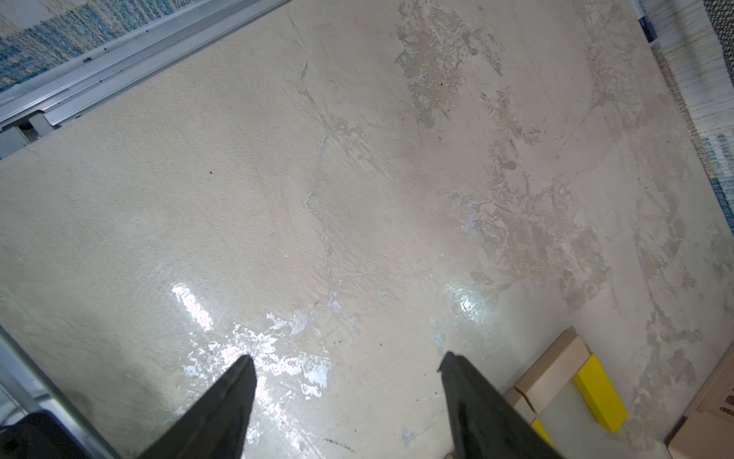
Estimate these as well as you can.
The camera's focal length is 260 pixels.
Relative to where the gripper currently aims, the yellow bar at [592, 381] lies 0.264 m right and 0.190 m down.
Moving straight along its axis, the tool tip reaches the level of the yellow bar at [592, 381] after 0.120 m.
